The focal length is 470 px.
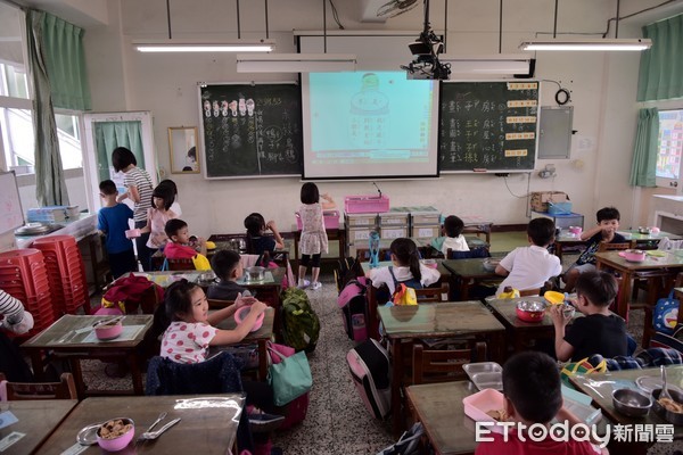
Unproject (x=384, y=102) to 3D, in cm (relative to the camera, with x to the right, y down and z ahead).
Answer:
(59, -172, 648)

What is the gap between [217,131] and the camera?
6371mm

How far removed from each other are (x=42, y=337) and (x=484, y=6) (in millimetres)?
6486

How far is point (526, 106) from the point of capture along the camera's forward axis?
6688mm

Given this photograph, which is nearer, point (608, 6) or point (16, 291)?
point (16, 291)

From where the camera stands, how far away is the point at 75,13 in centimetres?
523

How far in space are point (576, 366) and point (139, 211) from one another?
4357 mm

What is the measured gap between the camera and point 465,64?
500cm

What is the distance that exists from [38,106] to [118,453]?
4.45 m

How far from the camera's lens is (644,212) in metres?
7.16

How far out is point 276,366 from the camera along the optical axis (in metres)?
2.63

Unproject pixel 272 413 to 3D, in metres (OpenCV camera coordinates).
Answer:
(-0.38, 1.01, 2.56)

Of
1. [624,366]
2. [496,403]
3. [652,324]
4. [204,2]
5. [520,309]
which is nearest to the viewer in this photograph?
[496,403]

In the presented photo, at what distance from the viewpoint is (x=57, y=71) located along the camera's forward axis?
5.25m

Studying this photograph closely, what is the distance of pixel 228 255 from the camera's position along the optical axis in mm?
3006

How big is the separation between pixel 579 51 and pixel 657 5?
1.00 m

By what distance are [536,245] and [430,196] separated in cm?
369

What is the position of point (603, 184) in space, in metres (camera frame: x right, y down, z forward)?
(4.00, -0.65, 7.17)

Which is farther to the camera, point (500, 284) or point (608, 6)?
point (608, 6)

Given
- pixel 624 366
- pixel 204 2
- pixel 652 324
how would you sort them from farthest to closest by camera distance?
pixel 204 2, pixel 652 324, pixel 624 366

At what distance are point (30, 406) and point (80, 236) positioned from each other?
354 centimetres

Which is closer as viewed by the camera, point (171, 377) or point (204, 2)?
point (171, 377)

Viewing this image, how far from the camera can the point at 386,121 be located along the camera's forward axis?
6539mm
